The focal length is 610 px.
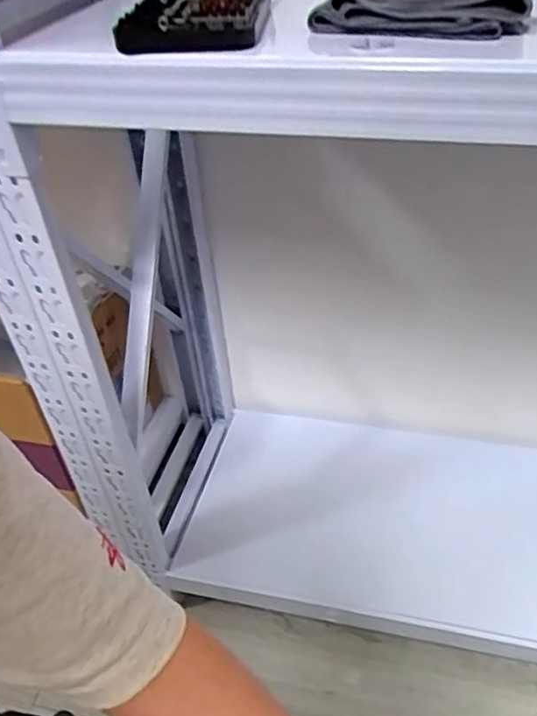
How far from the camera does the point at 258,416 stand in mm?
1254

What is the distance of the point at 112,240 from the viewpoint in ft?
3.719

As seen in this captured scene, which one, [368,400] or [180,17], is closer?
[180,17]

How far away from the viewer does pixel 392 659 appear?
994 millimetres

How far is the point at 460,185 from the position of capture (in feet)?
2.733

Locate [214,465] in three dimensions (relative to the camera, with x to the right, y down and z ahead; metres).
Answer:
(-0.105, 0.211, 1.191)

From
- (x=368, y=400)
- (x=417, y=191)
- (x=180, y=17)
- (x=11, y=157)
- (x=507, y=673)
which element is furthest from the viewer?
(x=368, y=400)

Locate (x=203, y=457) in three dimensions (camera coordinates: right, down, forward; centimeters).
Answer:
(-13.4, 20.9, 127.1)

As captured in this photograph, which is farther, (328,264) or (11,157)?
(328,264)

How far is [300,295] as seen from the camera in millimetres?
1119

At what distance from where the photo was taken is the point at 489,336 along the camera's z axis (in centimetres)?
112.8

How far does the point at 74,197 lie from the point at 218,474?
22.55 inches

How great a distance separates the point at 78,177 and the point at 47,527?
877 mm

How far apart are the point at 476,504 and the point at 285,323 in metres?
0.488

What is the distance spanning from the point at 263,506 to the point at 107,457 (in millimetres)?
399

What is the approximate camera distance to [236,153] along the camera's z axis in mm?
926

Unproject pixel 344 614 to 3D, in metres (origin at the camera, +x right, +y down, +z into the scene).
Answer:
(0.119, 0.400, 0.930)

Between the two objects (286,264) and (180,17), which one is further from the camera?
(286,264)

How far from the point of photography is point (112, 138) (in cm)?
96.7

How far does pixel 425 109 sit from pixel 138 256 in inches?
20.51

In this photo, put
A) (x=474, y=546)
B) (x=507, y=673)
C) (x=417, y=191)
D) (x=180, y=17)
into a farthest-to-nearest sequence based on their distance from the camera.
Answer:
(x=474, y=546), (x=507, y=673), (x=417, y=191), (x=180, y=17)

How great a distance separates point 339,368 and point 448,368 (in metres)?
0.219

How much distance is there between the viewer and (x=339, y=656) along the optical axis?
3.323ft
